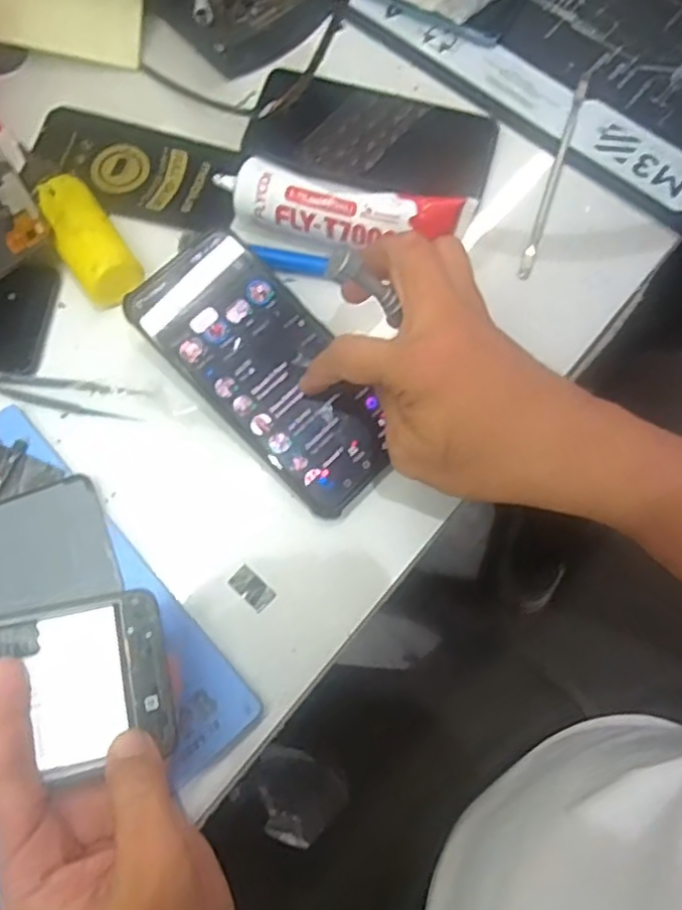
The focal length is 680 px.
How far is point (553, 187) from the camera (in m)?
0.445
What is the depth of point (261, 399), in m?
0.375
